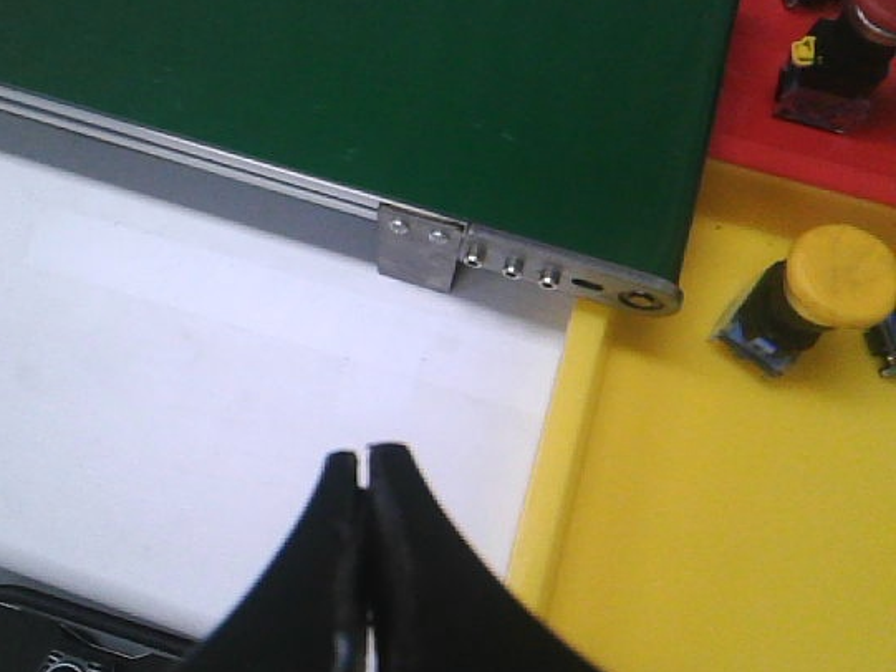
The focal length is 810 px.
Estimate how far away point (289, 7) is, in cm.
32.9
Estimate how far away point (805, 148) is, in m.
0.383
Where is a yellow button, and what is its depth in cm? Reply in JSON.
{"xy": [838, 267], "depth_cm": 28.3}
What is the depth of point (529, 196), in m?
0.301
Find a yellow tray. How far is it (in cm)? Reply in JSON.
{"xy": [706, 542], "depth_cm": 32.3}
